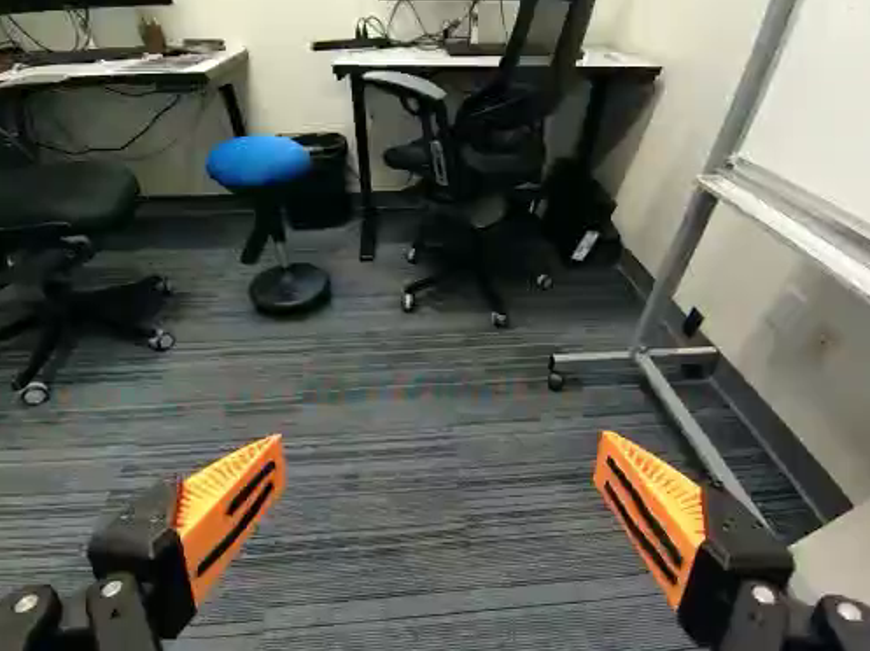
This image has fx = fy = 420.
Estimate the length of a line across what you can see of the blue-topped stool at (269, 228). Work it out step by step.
Physical size ≈ 61.0 cm
Edge pixels: (254, 136), (283, 314)
Apparent size = sqrt((283 - 254)^2 + (314 - 136)^2) = 180 px
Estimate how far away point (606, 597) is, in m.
0.906
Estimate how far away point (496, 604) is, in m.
0.894
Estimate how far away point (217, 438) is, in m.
1.213
